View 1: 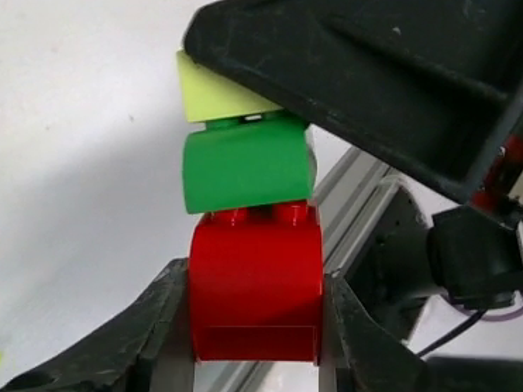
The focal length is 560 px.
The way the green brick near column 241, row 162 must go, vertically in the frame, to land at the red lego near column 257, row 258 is down.
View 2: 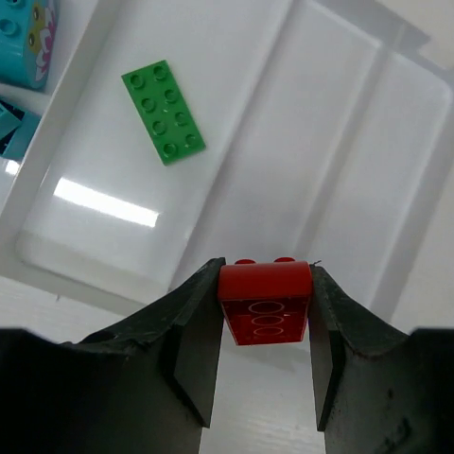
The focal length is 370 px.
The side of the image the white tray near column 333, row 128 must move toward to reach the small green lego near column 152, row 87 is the left.
